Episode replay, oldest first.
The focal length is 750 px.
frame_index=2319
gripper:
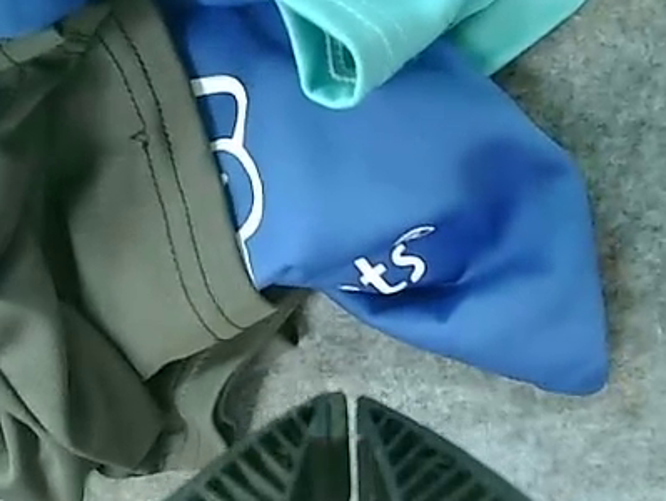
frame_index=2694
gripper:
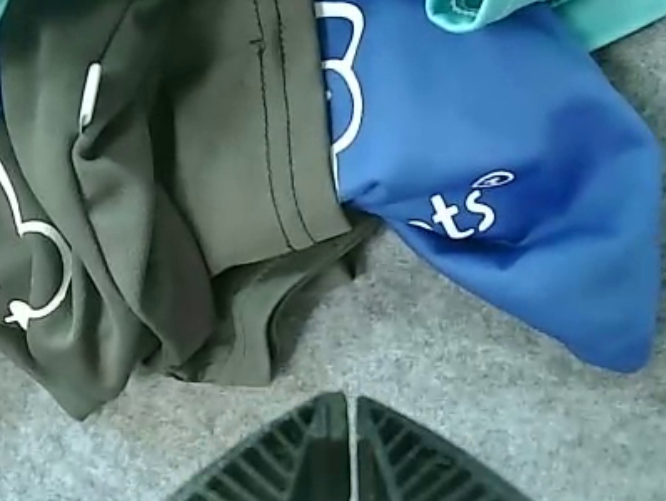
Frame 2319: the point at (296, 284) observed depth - 20.8 cm
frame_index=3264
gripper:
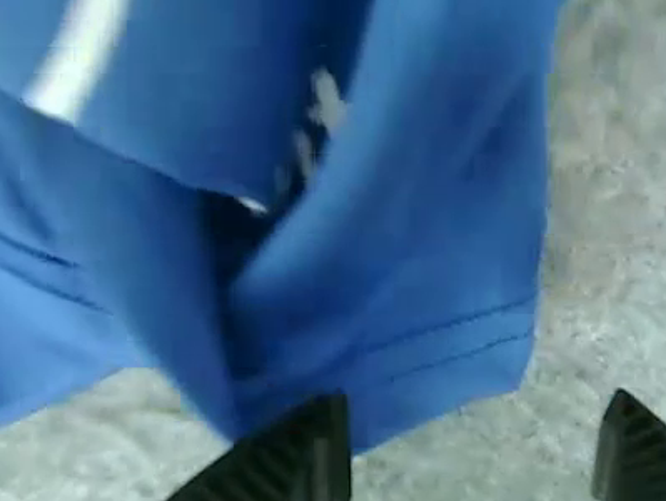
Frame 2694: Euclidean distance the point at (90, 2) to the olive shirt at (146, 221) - 5.8 cm
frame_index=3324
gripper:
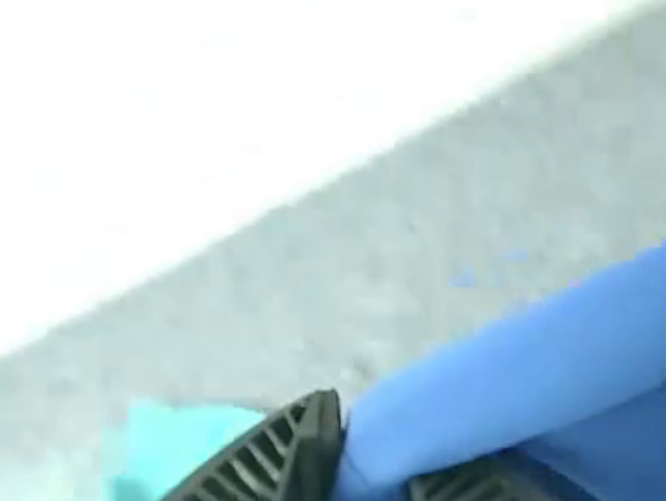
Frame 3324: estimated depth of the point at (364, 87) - 48.8 cm
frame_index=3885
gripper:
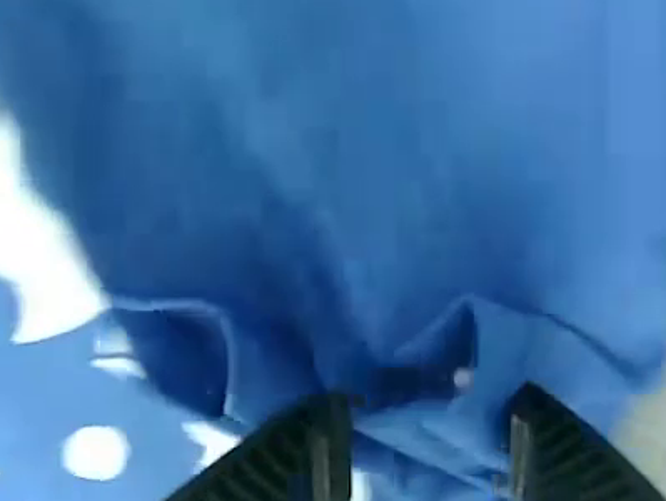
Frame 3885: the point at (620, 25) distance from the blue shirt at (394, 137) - 4.1 cm
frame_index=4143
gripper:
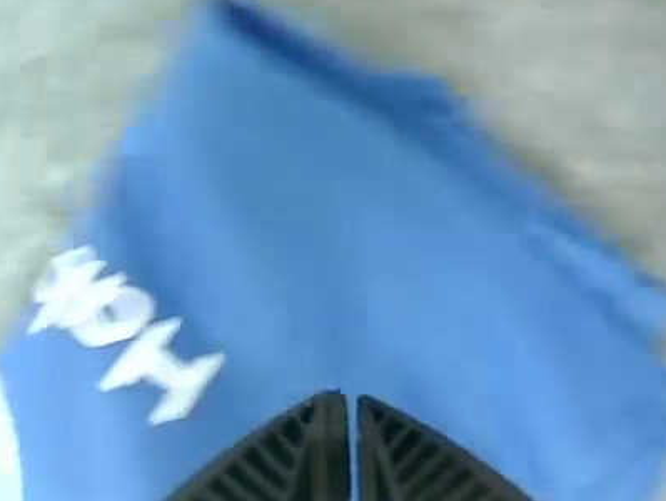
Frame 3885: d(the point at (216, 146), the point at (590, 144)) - 6.4 cm
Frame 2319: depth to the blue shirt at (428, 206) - 19.7 cm
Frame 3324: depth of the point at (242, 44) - 45.0 cm
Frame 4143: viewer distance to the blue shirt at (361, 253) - 19.4 cm
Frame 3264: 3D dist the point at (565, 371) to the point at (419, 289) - 4.1 cm
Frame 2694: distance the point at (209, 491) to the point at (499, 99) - 13.9 cm
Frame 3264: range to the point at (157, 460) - 17.9 cm
